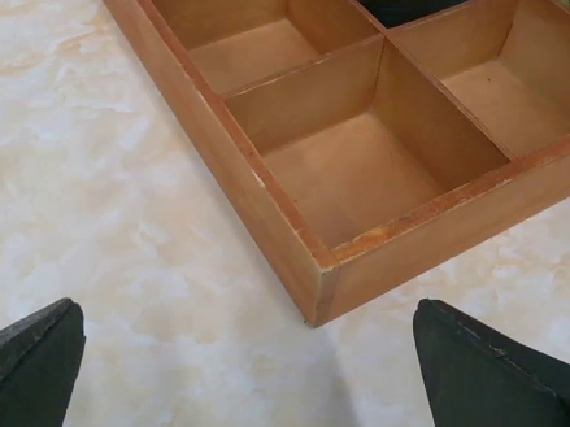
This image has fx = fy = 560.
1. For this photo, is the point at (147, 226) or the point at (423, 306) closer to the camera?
point at (423, 306)
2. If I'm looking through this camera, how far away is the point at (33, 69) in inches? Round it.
12
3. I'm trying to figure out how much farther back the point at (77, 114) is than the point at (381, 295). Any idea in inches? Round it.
2
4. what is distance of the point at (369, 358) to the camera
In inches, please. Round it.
9
